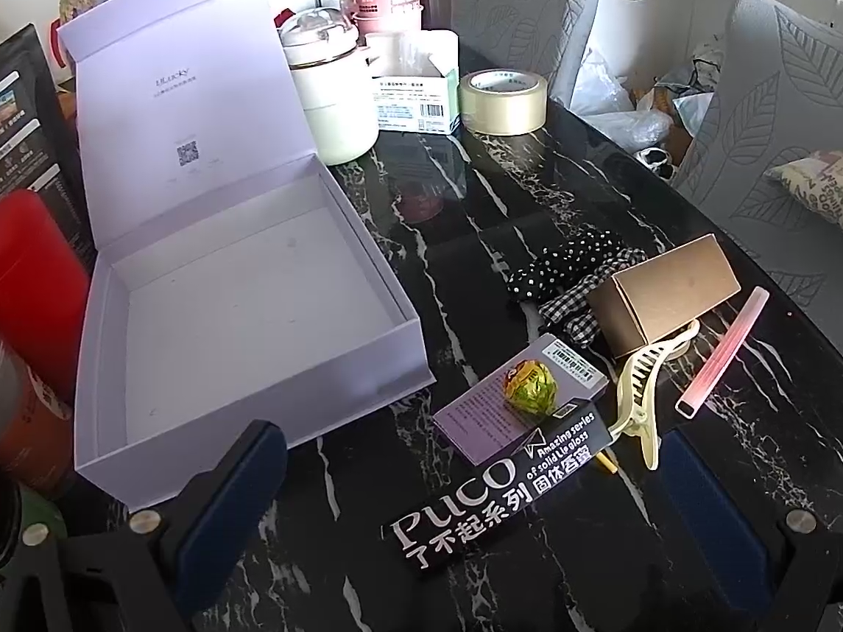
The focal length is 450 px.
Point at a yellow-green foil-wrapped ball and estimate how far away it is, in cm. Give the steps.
Position in the image: (531, 387)
Edge pixels: (514, 408), (551, 372)
Size in the image = √((551 − 514)² + (408 − 372)²) = 52 px
Physical size ≈ 2.6 cm
Distance = focal length × physical size / size in the image = 450 × 2.6 / 52 = 22.5 cm
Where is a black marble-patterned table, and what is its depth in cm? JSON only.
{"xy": [545, 208], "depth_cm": 38.8}
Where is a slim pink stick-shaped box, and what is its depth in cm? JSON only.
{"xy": [725, 356], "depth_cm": 25.3}
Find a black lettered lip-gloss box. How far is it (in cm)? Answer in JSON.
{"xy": [493, 503], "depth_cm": 19.0}
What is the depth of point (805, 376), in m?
0.250
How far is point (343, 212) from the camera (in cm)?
32.1
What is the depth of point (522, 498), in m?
0.193
